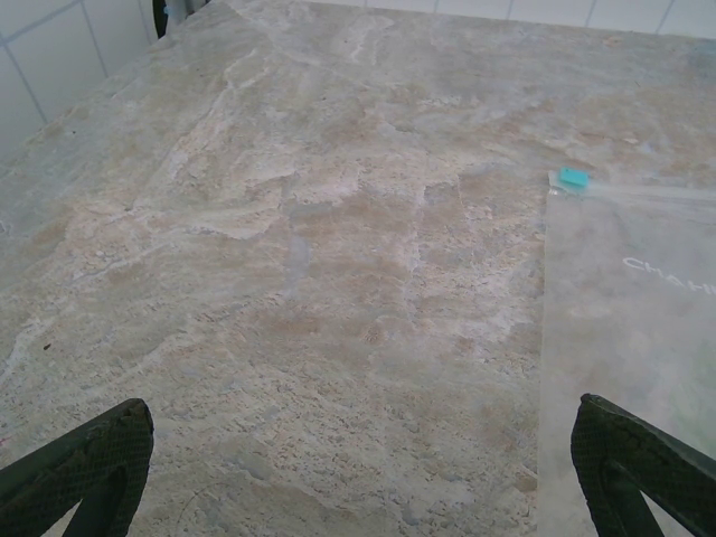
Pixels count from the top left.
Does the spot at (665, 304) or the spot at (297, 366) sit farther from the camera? spot at (665, 304)
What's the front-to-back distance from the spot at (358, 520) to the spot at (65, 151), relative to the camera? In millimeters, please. 121
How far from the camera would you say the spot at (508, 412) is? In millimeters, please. 145
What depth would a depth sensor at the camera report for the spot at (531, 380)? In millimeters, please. 153
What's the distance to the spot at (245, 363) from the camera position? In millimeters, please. 154
